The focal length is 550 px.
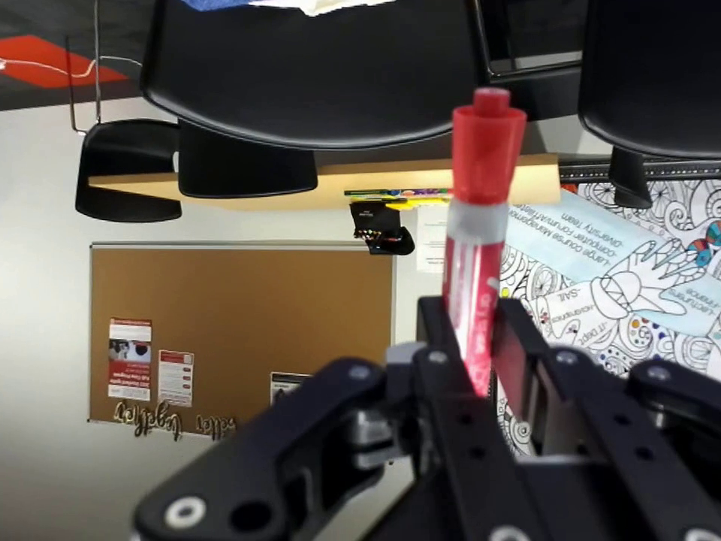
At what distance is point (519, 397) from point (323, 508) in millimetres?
60

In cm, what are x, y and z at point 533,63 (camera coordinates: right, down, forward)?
(71.8, -86.0, 228.4)

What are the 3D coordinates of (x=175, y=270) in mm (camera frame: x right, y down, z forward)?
(-927, -2, 2772)

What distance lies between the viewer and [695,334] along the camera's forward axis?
2.058 metres

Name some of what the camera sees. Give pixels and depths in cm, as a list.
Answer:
- marker (484,169): 14.4 cm

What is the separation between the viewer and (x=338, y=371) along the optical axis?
0.119m

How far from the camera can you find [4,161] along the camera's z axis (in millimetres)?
3159

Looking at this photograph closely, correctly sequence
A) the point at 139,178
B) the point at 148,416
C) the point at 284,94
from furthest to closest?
the point at 148,416 → the point at 139,178 → the point at 284,94

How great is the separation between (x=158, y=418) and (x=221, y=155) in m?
1.776

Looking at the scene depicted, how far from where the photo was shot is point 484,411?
0.100 metres

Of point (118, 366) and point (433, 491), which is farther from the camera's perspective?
point (118, 366)

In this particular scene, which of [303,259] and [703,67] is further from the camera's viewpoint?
[303,259]

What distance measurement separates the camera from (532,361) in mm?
133

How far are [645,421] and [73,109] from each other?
3.357m

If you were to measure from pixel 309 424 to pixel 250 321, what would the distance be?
2.584 m

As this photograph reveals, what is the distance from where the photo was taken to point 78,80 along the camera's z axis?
2785 millimetres

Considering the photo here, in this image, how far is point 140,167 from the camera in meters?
2.338

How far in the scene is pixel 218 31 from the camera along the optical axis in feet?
2.413
